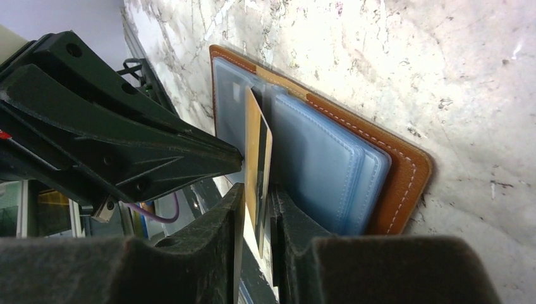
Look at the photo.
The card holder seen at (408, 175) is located 8.2 cm from the end effector's fingertips.
